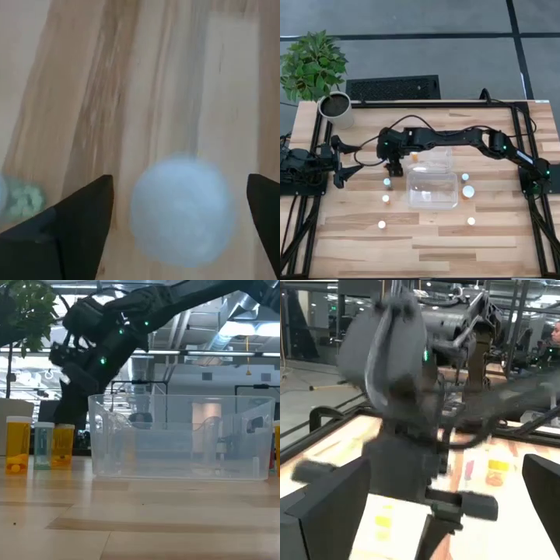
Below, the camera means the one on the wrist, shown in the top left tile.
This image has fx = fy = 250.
**Question:** To line the hand up with the white-capped bottle at pixel x=182, y=210, how far left or right, and how far up or down?
**Answer:** 0.3 centimeters right, then 0.6 centimeters down

